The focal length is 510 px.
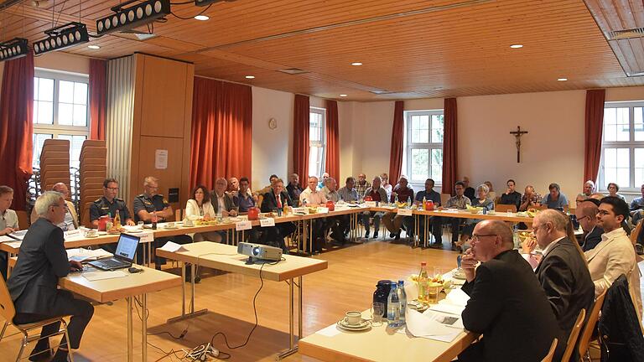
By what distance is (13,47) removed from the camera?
556 cm

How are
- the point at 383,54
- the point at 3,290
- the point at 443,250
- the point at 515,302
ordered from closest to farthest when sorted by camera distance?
the point at 515,302 < the point at 3,290 < the point at 383,54 < the point at 443,250

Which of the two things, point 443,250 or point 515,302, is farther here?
point 443,250

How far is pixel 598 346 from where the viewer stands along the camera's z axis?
3623 mm

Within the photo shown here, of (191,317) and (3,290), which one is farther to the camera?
(191,317)

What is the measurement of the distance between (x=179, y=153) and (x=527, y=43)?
5.19 meters

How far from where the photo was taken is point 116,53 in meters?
7.32

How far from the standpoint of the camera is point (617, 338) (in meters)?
2.94

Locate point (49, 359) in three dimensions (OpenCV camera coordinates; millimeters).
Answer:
(-1973, 1292, 3723)

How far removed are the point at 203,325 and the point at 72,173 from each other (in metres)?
4.18

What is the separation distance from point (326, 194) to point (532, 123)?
463cm

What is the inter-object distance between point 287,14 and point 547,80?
18.6 feet

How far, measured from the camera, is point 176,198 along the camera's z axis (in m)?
8.05

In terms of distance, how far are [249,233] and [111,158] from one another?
240 centimetres

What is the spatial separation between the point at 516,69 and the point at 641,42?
2.07 m

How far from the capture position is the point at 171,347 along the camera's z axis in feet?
13.3

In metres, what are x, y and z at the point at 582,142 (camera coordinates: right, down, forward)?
(5.18, -0.78, 10.22)

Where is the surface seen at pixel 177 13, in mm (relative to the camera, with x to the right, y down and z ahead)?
(-1467, -1696, 5207)

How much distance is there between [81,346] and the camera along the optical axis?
4016mm

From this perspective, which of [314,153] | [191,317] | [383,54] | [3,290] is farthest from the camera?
[314,153]

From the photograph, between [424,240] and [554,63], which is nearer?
[554,63]

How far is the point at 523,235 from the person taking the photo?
503 cm

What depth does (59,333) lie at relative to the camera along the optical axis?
11.2 feet
